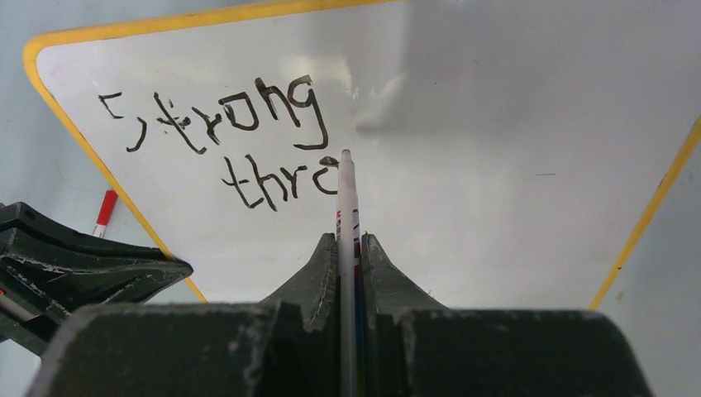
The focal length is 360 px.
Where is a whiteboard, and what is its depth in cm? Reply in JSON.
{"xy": [509, 107], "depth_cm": 18.3}
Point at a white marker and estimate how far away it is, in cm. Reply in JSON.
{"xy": [349, 260], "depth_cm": 10.8}
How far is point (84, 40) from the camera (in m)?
0.176
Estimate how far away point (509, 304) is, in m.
0.295
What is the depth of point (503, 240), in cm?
24.7
